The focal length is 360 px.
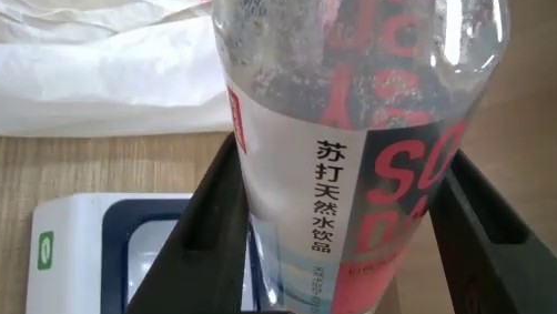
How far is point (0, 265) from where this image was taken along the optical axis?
0.593 feet

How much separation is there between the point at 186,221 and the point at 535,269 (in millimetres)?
76

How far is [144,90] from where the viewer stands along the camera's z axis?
18.8 centimetres

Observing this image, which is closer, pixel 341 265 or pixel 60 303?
pixel 341 265

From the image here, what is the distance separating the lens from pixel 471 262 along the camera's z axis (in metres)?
0.08

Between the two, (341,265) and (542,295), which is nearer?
(542,295)

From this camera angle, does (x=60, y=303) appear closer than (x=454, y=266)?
No

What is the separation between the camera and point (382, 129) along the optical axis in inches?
2.45

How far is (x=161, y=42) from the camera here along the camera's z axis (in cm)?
20.1

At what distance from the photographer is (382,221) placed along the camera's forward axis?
0.09 meters

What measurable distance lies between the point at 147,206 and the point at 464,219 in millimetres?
143

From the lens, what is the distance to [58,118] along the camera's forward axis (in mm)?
182

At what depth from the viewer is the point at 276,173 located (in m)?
0.08

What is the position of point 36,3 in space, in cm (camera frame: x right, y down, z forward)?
(-13.5, -8.6, 21.0)

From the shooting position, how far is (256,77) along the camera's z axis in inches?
2.61

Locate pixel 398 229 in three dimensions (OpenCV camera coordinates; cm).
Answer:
(3.1, 1.8, 9.0)

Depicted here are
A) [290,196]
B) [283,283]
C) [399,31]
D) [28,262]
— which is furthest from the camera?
[28,262]

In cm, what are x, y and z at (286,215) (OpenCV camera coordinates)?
(0.2, 1.4, 8.9)

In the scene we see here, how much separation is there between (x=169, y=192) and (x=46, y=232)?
8.7 centimetres

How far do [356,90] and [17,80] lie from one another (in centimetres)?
14.9

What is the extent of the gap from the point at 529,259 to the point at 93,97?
7.02 inches

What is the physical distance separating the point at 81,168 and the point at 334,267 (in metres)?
0.18

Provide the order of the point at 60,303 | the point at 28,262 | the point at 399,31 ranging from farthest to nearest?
the point at 28,262 > the point at 60,303 > the point at 399,31
